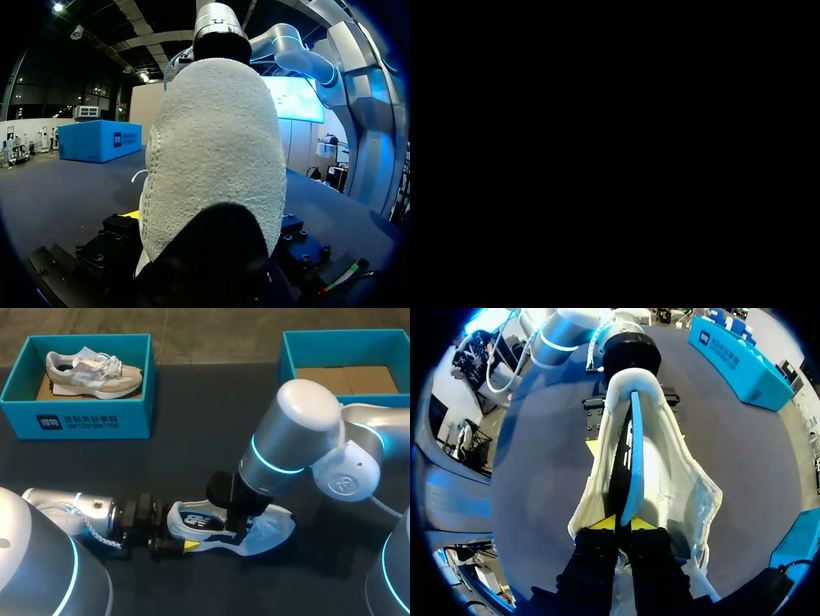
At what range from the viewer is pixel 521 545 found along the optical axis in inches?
6.29

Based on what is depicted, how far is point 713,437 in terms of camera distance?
19.9 centimetres

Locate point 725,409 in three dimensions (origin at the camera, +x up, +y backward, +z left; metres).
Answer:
(0.126, -0.217, -0.226)

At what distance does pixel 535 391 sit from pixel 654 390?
0.338 m

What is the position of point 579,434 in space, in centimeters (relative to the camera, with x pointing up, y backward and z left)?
(5.2, -21.1, 7.4)

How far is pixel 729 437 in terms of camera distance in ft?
0.649

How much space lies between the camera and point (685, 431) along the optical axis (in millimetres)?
204

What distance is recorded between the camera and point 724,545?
146 millimetres

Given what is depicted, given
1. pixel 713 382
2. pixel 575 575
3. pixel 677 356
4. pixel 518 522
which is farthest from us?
pixel 677 356

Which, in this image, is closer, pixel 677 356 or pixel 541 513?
pixel 541 513

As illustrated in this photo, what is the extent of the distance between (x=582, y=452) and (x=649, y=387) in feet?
0.467

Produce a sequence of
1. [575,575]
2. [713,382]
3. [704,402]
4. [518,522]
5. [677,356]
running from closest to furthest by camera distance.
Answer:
[575,575] → [518,522] → [704,402] → [713,382] → [677,356]

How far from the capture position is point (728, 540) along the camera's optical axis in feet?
0.484

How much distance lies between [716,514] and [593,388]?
32.4cm

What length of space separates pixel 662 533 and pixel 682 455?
0.067m

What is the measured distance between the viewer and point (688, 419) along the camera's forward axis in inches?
8.29

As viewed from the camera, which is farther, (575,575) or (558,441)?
(558,441)

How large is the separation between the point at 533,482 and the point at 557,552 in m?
0.122

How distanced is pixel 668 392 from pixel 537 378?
38.2 cm

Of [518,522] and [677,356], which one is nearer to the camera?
[518,522]

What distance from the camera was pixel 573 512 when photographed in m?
0.177

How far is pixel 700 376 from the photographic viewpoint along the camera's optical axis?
0.816 feet

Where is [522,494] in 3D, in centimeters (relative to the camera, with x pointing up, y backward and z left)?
(-5.1, -18.7, 18.1)
